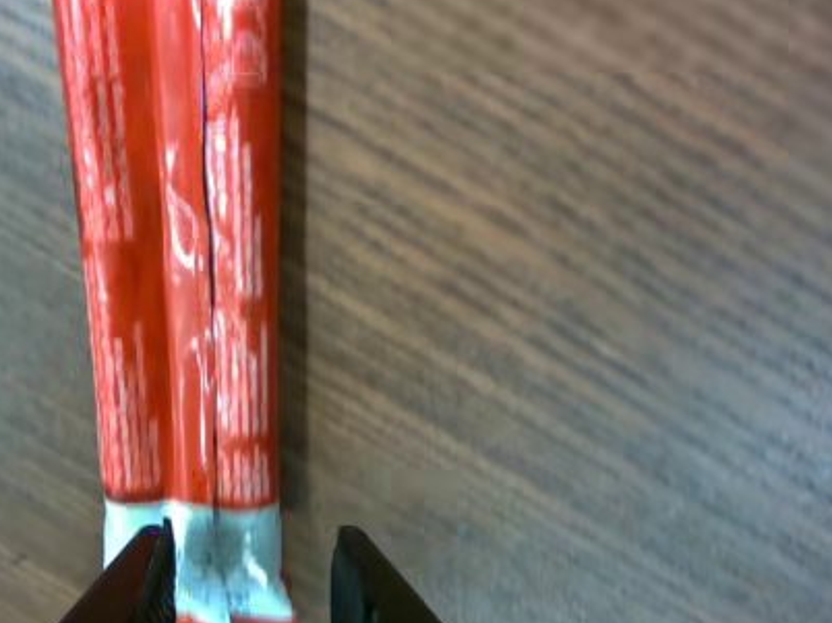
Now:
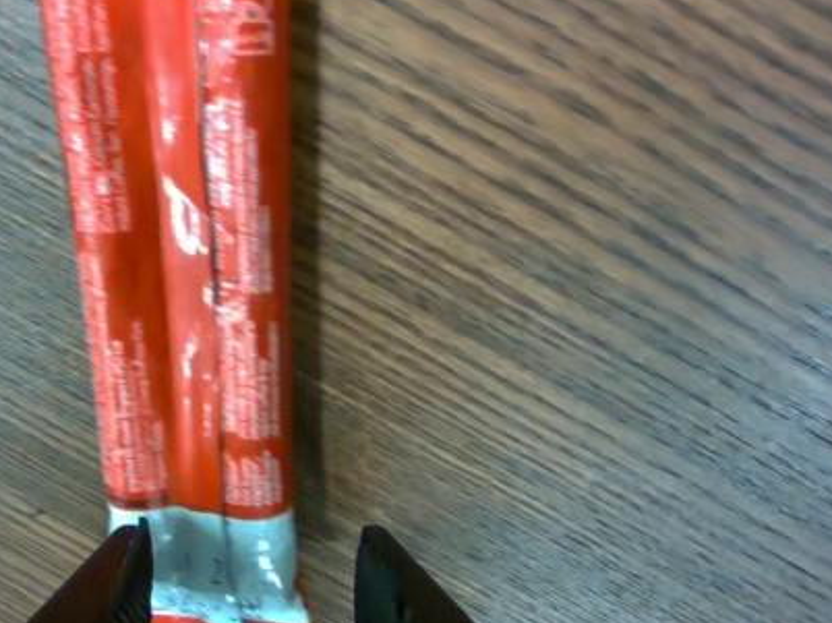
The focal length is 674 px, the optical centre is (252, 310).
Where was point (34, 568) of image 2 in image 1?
[13, 613]
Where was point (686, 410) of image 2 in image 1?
[602, 481]
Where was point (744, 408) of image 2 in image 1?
[651, 480]
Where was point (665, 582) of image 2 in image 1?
out of view
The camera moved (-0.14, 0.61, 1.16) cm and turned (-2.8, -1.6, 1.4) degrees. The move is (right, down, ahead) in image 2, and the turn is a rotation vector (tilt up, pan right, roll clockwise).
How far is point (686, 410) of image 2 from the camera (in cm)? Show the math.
Same point in image 1: (602, 481)
Lens distortion: small
With the camera's turn undone = (602, 481) rotated by (2.8, 1.6, -1.4) degrees = (626, 440)
Disparity in x = 626 - 686 = -60 px
Pixels from centre = 626 - 252 = 374 px
Depth = (focal length * move right - pixels from centre * move ahead) / disparity = (674 * (-0.14) - 374 * 1.16) / (-60) = (-94.36 - 433.84) / (-60) = -528.2 / (-60) = 8.8 cm
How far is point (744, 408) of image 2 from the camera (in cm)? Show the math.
Same point in image 1: (651, 480)
Lens distortion: small
With the camera's turn undone = (651, 480) rotated by (2.8, 1.6, -1.4) degrees = (676, 438)
Disparity in x = 676 - 744 = -68 px
Pixels from centre = 676 - 252 = 424 px
Depth = (focal length * move right - pixels from centre * move ahead) / disparity = (674 * (-0.14) - 424 * 1.16) / (-68) = (-94.36 - 491.84) / (-68) = -586.2 / (-68) = 8.6 cm
